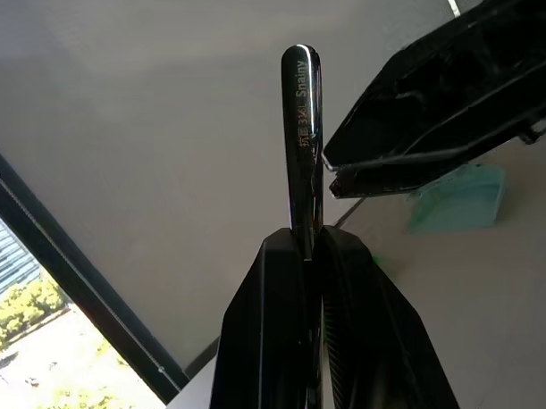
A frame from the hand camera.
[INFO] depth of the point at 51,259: 655 millimetres.
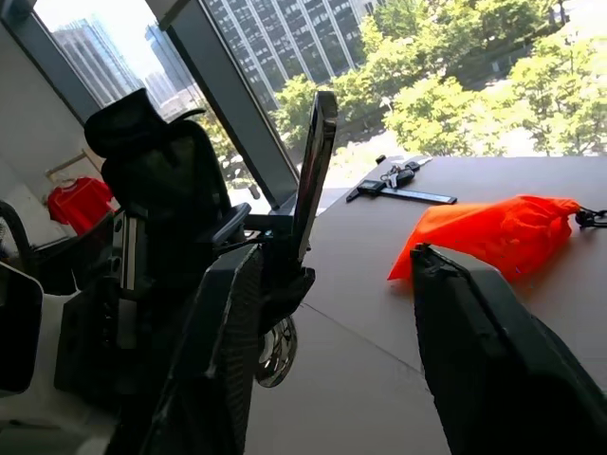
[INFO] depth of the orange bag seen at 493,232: 411 millimetres.
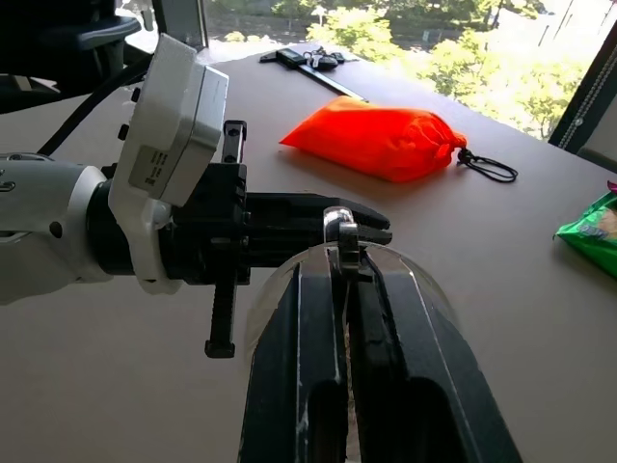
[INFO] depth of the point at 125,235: 158 millimetres.
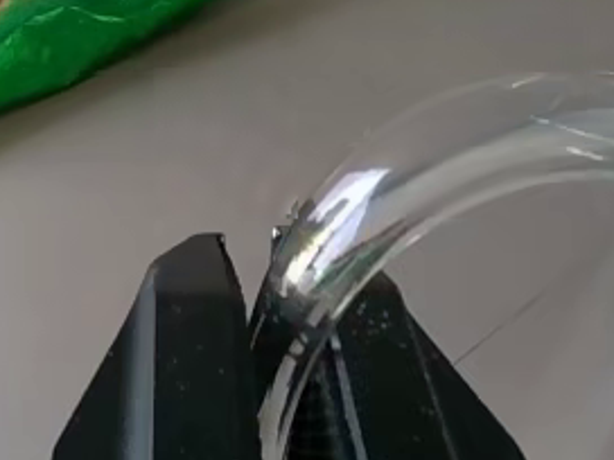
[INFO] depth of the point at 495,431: 72 millimetres.
